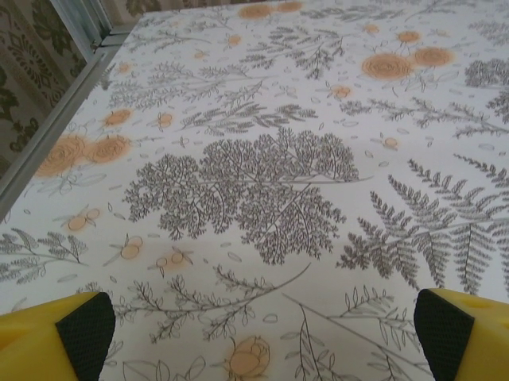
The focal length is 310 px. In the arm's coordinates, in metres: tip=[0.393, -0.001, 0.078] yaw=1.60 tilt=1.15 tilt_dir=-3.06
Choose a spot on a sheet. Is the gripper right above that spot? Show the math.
Sheet: pixel (274, 170)
Going straight down, the gripper lands at: (277, 353)
Gap right in the picture ≈ 0.003 m
Gap up in the picture ≈ 0.112 m
Picture right, in the arm's axes = (cos(yaw), sin(yaw)) = (cos(1.60), sin(1.60)) = (-0.029, 1.000)
Picture up, in the arm's axes = (-sin(yaw), cos(yaw)) = (-1.000, -0.029)
Move = gap right * picture right + gap up * picture up = 0.003 * (-0.029, 1.000) + 0.112 * (-1.000, -0.029) = (-0.112, 0.000) m
New position = tip + move = (0.393, -0.001) + (-0.112, 0.000) = (0.281, -0.001) m
Distance to move = sqrt((-0.112)^2 + 0.000^2) = 0.112 m
Lined up (within 0.02 m)? 0.112 >= 0.02, so no
